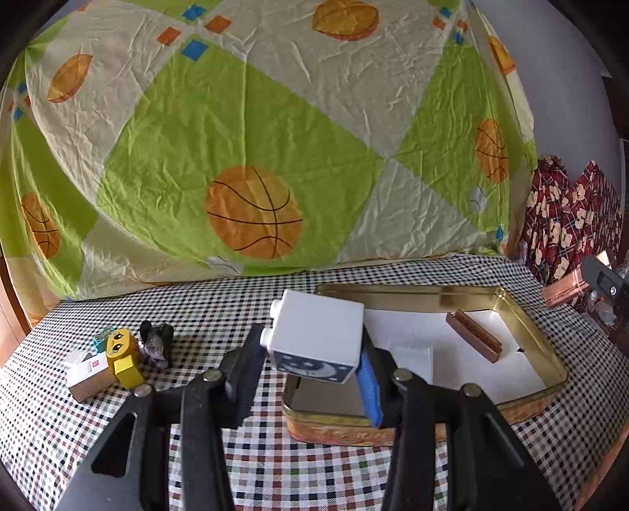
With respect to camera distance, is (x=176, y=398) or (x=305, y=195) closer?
(x=176, y=398)

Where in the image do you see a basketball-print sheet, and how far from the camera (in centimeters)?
(251,157), 33.8 centimeters

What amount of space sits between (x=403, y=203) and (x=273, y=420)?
406 mm

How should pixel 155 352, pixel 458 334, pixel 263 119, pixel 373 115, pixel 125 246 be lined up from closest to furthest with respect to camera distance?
pixel 155 352, pixel 458 334, pixel 263 119, pixel 373 115, pixel 125 246

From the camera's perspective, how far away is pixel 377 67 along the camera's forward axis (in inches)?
11.95

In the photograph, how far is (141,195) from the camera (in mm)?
322

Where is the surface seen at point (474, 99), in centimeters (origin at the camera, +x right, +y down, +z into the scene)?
(37.8, -38.2, 34.1)

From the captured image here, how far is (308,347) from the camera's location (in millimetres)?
95

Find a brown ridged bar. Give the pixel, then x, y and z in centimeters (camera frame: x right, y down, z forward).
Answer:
(474,335), at (20.5, 8.2, 23.6)

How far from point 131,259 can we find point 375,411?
0.49 metres

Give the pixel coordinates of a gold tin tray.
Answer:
[527, 326]

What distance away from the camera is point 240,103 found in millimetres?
299

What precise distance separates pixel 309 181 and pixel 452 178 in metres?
0.30

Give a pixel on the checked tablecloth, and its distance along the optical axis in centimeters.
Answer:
(220,310), 36.4 centimeters

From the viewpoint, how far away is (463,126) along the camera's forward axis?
0.36 meters

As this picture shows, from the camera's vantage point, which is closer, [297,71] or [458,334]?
[458,334]

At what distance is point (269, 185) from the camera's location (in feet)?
1.19

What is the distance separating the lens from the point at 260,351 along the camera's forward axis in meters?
0.10

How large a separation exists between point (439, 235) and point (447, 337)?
0.27 m

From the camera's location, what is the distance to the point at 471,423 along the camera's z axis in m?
0.05

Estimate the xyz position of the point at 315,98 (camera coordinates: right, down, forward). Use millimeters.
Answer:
(13, -273, 317)

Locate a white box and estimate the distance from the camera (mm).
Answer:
[318,332], 99 mm
